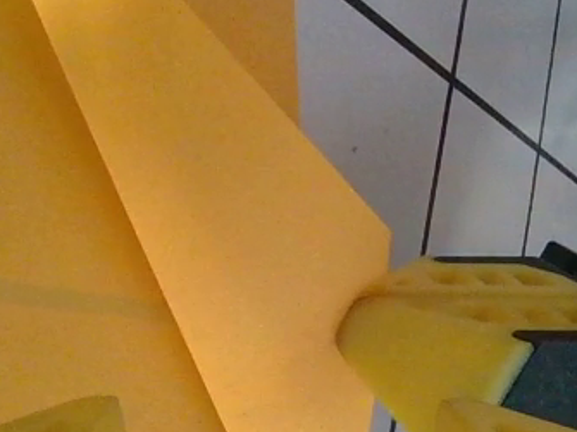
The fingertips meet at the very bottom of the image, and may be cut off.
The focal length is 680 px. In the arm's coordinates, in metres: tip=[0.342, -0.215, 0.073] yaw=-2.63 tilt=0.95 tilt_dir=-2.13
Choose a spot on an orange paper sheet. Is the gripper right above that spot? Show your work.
Orange paper sheet: at (260, 243)
Where the gripper would land: (29, 345)
Error right in the picture ~ 0.042 m
Error up in the picture ~ 0.018 m
Picture right, in the arm's axes = (cos(yaw), sin(yaw)) = (cos(-2.63), sin(-2.63)) = (-0.872, -0.490)
Picture up, in the arm's axes = (-sin(yaw), cos(yaw)) = (0.490, -0.872)
Move = error right * picture right + error up * picture up = 0.042 * (-0.872, -0.490) + 0.018 * (0.490, -0.872) = (-0.028, -0.036) m
New position = tip + move = (0.342, -0.215) + (-0.028, -0.036) = (0.314, -0.251) m
Distance to move = sqrt((-0.028)**2 + (-0.036)**2) = 0.046 m
Lined up (within 0.02 m)? 0.046 >= 0.02, so no
